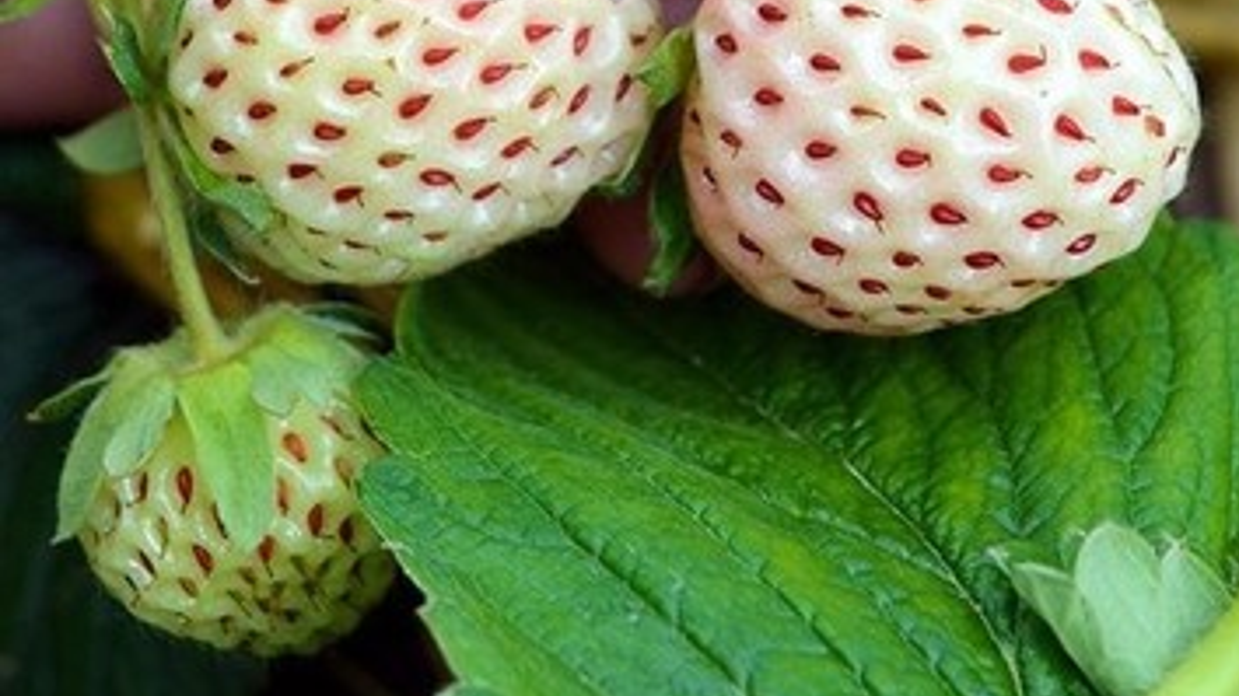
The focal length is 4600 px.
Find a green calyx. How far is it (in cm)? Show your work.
Position in the image: (208, 410)
Endpoints: (61, 477), (365, 344)
Span in the image = sqrt((365 - 61)^2 + (477 - 344)^2) = 332 px
Actual span ≈ 1.9 cm
Depth = focal length * actual span / span in the image = 4600 * 1.9 / 332 = 26.3 cm
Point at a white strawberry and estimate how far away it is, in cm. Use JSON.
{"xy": [929, 92], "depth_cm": 25.4}
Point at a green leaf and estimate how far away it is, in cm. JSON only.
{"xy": [789, 536], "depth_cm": 26.3}
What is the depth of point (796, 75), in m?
0.256
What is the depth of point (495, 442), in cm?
26.4
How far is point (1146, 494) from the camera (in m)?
0.267
